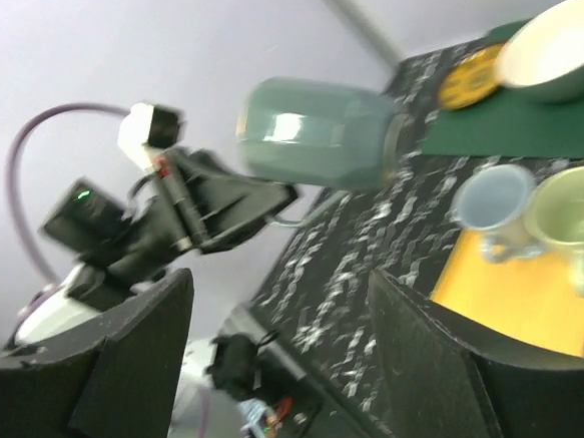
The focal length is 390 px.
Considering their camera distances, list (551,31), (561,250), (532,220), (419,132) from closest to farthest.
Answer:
(561,250), (532,220), (551,31), (419,132)

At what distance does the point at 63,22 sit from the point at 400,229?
696 millimetres

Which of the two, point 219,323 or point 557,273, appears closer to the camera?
point 557,273

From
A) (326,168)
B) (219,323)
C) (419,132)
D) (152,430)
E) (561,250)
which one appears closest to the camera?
(152,430)

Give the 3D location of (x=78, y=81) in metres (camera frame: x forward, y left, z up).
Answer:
(0.714, 0.395, 0.254)

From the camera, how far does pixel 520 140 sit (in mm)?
575

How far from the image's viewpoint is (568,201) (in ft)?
1.357

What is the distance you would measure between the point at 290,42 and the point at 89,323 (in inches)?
35.31

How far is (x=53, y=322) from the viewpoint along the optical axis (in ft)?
1.496

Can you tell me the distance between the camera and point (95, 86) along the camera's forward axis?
72.7 cm

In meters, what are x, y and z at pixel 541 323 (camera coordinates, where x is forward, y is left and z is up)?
(0.422, -0.269, -0.112)

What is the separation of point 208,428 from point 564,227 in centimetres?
69.7

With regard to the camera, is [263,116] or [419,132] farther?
[419,132]

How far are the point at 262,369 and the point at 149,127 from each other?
1.422 feet

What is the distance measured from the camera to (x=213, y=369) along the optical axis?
57.5 cm

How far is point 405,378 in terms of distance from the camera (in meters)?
0.103

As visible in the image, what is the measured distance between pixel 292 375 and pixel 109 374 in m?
0.632

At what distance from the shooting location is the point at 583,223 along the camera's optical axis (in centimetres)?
43.1

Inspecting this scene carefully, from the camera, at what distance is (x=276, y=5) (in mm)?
853

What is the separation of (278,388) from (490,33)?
767mm

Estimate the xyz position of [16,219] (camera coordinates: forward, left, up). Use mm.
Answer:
(707, 509, 0)

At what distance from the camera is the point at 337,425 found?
0.540 m
